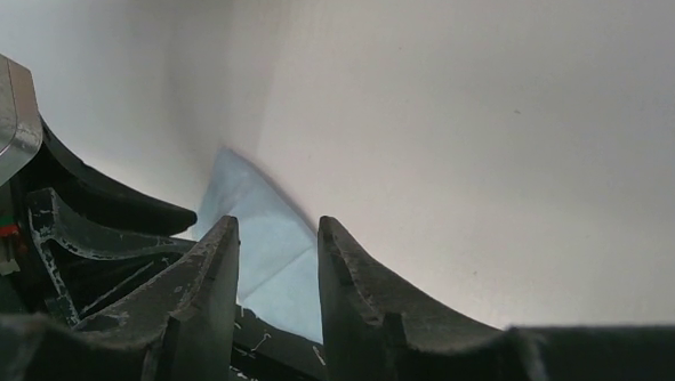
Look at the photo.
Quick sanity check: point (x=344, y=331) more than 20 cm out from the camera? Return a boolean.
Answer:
False
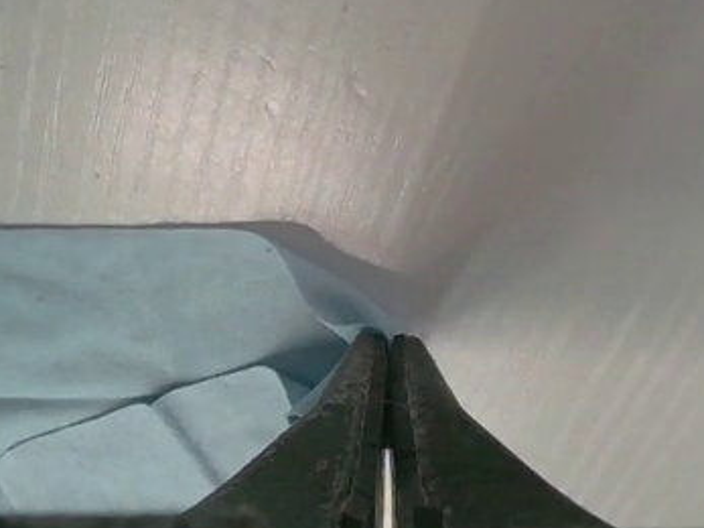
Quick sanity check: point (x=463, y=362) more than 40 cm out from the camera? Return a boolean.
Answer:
False
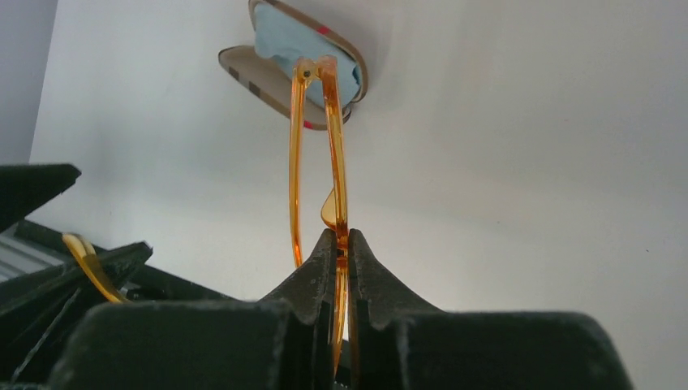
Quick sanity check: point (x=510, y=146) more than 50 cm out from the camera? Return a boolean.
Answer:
False
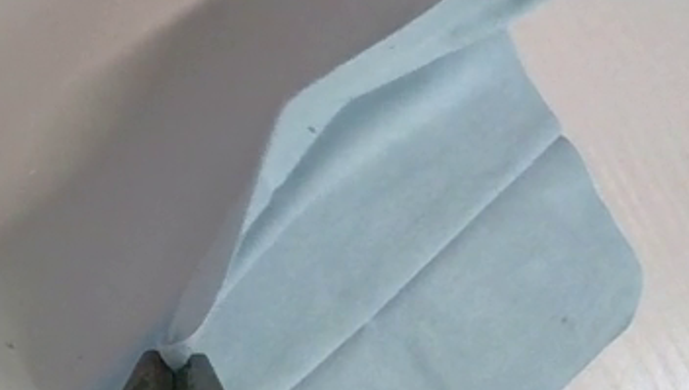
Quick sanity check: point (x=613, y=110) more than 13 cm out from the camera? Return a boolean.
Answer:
True
